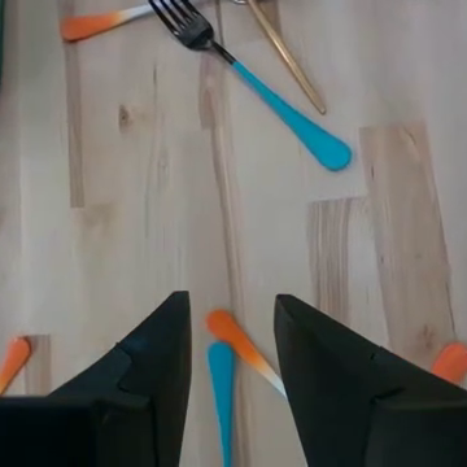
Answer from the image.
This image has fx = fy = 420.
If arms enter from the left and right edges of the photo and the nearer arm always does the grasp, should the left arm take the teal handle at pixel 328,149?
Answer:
no
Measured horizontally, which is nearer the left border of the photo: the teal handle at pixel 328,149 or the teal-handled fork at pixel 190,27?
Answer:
the teal-handled fork
